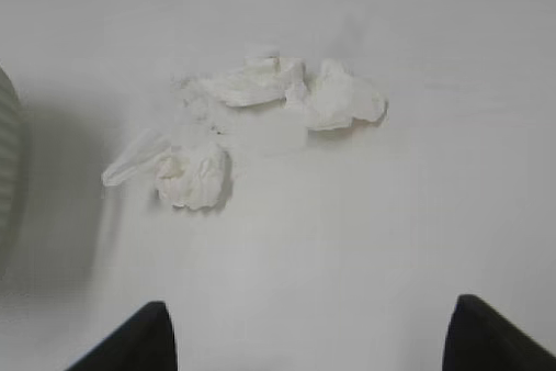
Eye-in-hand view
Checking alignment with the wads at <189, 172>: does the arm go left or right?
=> For the wads at <189, 172>, it's left.
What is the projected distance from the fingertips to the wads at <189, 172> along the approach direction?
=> Looks like 8.9 inches.
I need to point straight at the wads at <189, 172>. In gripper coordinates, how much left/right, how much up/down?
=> The gripper should go 2.9 inches left and 1.3 inches down.
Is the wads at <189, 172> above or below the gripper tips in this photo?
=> The wads at <189, 172> appears above the gripper tips in the photo.
